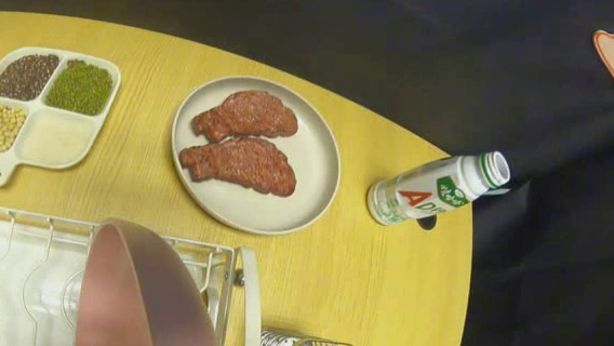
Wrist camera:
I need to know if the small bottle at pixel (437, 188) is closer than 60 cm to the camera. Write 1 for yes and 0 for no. 1
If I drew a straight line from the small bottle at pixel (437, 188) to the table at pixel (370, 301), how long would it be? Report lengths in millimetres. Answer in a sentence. A string stretched from the small bottle at pixel (437, 188) to the table at pixel (370, 301) would measure 179 mm.
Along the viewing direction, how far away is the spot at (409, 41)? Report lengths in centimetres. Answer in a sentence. The distance between the lens and the spot at (409, 41) is 43.0 cm.
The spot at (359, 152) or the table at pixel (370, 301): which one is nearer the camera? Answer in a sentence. Comparing how far the spot at (359, 152) and the table at pixel (370, 301) are from the camera, the nearer is the table at pixel (370, 301).
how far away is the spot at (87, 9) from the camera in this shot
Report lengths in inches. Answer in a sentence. The range from the camera to the spot at (87, 9) is 14.4 in.
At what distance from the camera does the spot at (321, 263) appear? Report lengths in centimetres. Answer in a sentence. The depth of the spot at (321, 263) is 39.7 cm.
